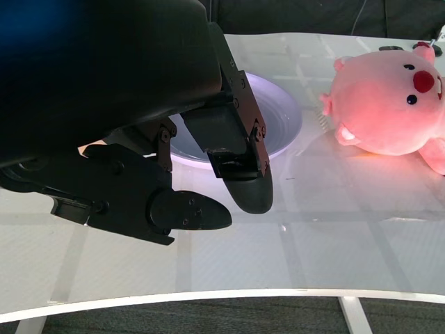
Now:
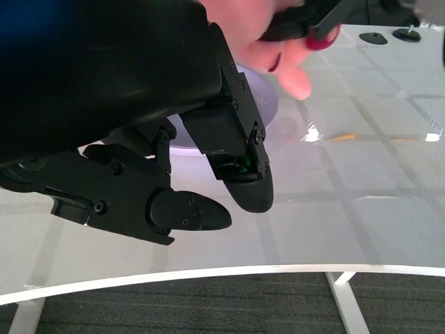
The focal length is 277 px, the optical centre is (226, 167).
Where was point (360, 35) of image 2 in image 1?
[380, 49]
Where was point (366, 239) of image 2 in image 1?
[395, 264]
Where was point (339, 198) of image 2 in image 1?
[366, 219]
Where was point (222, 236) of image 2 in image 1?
[247, 256]
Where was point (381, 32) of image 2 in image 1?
[401, 45]
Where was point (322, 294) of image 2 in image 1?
[331, 309]
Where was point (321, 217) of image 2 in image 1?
[348, 239]
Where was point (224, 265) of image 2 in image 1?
[250, 287]
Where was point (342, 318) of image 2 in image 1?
out of view
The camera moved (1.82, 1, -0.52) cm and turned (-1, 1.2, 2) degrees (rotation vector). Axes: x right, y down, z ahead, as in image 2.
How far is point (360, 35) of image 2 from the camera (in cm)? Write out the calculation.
In image 1: (380, 49)
Lens distortion: small
With the camera's turn undone = (380, 49) rotated by (1, -1.2, -2) degrees = (369, 39)
Disparity in x = 369 - 360 = 9 px, too small to triangulate
Estimated depth ≈ 59.4 cm
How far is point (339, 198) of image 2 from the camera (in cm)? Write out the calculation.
In image 1: (366, 219)
Lens distortion: small
With the camera's turn undone = (366, 219) rotated by (1, -1.2, -2) degrees = (360, 209)
Disparity in x = 360 - 339 = 21 px
Pixels from centre = 360 - 226 = 134 px
Depth = (focal length * move right - pixels from centre * move ahead) / disparity = (277 * 1.82 - 134 * (-0.52)) / 21 = (504.14 - (-69.68)) / 21 = 573.82 / 21 = 27.3 cm
